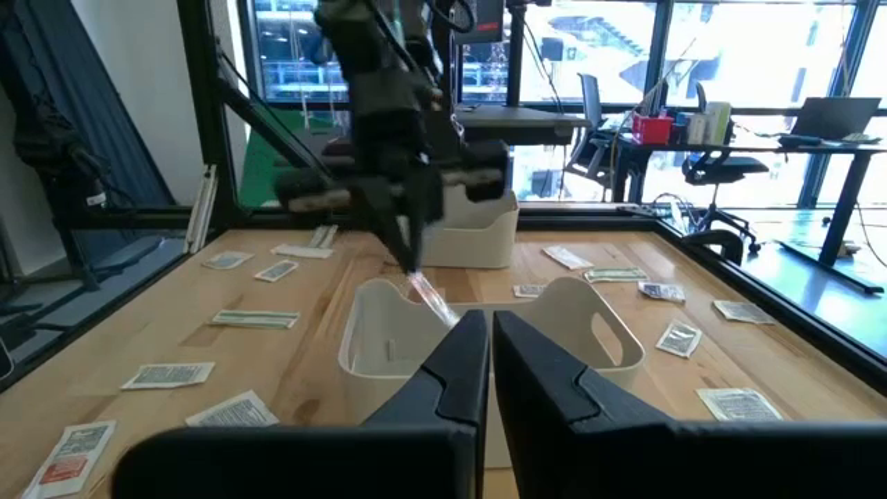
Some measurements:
Operator: Measure the sideways offset of the white tray at <395, 330> from the jaws. [mm]
Robot: left 60
Operator: Tell me how much farther the gripper must advance to line up with the white tray at <395, 330>. [mm] Just the number.
Robot: 244
